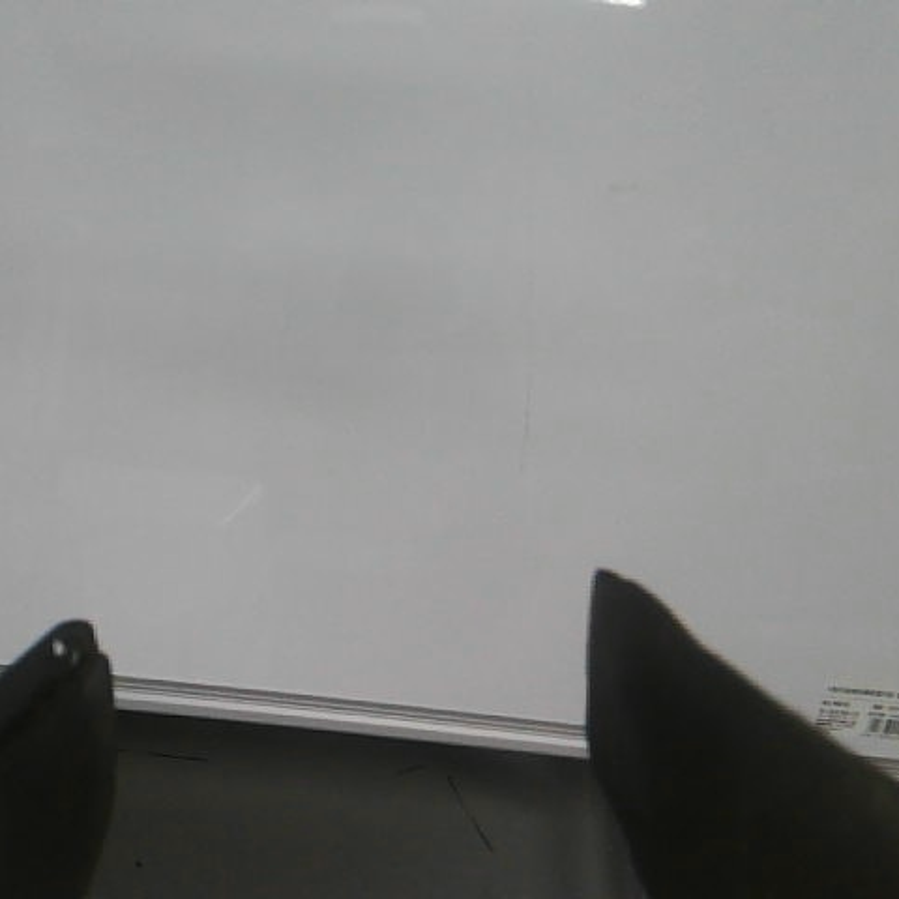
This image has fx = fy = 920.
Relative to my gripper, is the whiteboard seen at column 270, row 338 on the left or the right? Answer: left
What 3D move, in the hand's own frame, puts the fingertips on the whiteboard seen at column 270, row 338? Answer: Left 0.031 metres, down 0.023 metres, forward 0.252 metres
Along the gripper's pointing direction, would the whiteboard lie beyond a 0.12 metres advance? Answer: Yep
